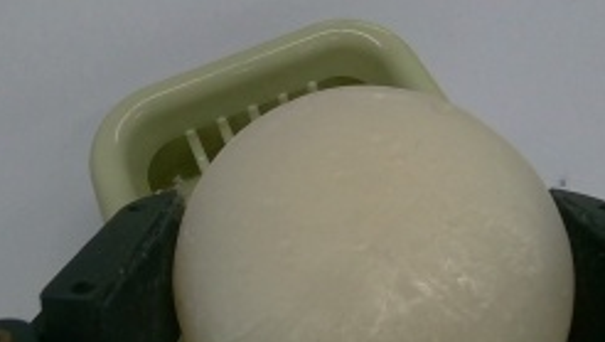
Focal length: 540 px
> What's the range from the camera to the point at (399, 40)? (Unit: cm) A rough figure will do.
14
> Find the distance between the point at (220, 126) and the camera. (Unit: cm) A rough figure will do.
14
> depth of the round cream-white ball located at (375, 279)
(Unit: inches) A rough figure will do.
3
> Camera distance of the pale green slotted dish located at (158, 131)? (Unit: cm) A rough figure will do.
14
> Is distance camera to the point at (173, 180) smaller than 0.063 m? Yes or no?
No.
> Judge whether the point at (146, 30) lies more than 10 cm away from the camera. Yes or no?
Yes.
